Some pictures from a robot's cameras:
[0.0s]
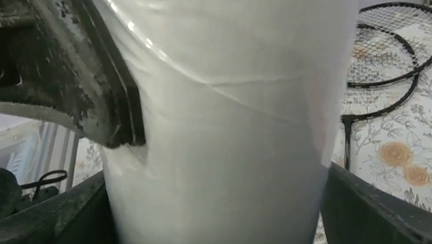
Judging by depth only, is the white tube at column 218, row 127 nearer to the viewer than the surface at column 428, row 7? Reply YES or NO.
YES.

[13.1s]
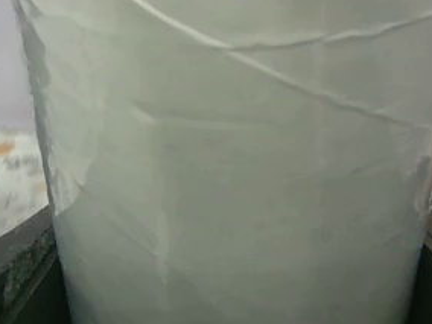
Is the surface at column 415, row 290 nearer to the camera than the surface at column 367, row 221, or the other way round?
surface at column 367, row 221

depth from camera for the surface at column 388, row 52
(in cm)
6.8

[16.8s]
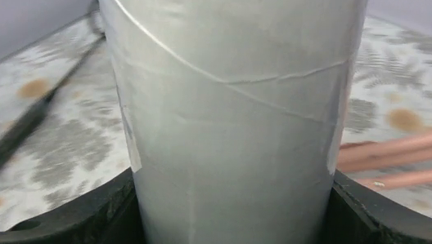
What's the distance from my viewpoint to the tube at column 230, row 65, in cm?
6.5

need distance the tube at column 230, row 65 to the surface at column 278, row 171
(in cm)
2.7

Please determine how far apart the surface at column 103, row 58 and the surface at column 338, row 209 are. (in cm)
58.6

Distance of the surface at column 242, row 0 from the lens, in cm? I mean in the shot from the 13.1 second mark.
6.1

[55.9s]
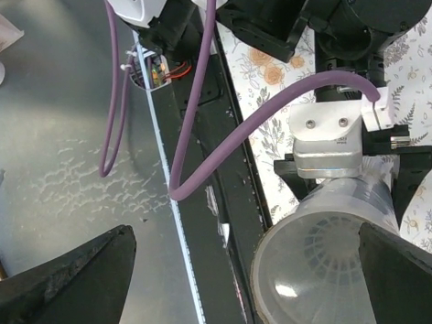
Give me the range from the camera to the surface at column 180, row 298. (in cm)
58.0

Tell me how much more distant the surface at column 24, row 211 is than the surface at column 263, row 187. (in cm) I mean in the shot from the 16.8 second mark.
35.4

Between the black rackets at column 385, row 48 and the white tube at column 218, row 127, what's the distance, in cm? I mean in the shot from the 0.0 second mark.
62.1

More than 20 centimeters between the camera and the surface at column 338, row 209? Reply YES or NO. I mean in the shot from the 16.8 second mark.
NO.

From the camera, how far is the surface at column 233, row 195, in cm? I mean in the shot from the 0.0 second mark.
8.4

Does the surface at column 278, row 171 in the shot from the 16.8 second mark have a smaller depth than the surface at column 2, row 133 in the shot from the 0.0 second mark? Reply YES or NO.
YES.

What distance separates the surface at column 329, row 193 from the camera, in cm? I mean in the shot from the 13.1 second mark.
7.6

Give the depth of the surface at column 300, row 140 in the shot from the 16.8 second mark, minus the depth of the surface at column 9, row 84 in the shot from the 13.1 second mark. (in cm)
-71.2

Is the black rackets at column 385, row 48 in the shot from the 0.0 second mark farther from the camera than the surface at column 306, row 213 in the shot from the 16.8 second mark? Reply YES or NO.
YES.

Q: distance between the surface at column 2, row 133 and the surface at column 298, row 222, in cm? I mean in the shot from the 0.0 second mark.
81.1

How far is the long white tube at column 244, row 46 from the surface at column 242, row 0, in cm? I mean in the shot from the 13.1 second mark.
0.5

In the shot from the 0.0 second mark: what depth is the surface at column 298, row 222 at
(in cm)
9.7

